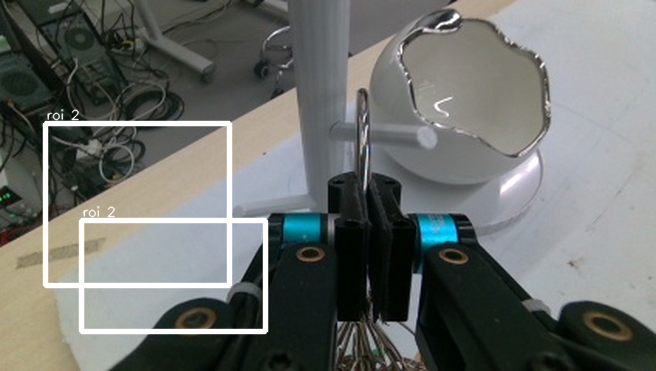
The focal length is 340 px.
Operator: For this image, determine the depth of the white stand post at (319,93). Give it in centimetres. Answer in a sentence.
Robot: The white stand post at (319,93) is at a depth of 12.8 cm.
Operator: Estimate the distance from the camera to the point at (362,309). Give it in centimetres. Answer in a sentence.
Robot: In this image, the depth of the point at (362,309) is roughly 8.6 cm.
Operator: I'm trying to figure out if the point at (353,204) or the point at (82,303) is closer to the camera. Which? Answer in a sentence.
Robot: From the camera's viewpoint, the closer of the point at (353,204) and the point at (82,303) is the point at (353,204).
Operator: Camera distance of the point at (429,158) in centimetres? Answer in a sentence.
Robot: The point at (429,158) lies at roughly 22.3 cm from the camera.
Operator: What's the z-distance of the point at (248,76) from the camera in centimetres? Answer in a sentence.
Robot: In this image, the depth of the point at (248,76) is roughly 146.5 cm.
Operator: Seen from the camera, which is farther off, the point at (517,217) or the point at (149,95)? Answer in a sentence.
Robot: Measured from the camera, the farther of the point at (517,217) and the point at (149,95) is the point at (149,95).
